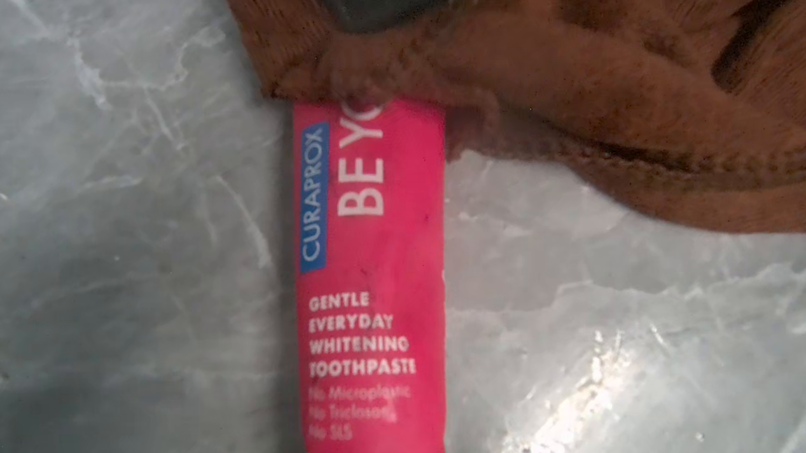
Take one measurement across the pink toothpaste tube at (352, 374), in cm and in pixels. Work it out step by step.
Physical size ~ 3.0 cm
Edges: (299, 375), (444, 373)
Size in pixels = sqrt((444 - 299)**2 + (375 - 373)**2) = 145 px
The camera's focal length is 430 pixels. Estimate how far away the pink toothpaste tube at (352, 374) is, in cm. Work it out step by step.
Depth = focal length * physical size / size in pixels = 430 * 3.0 / 145 = 8.9 cm
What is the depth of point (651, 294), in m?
0.111
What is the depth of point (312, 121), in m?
0.092
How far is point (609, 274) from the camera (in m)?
0.112
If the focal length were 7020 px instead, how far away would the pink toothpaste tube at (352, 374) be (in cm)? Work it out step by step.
Depth = focal length * physical size / size in pixels = 7020 * 3.0 / 145 = 145.2 cm
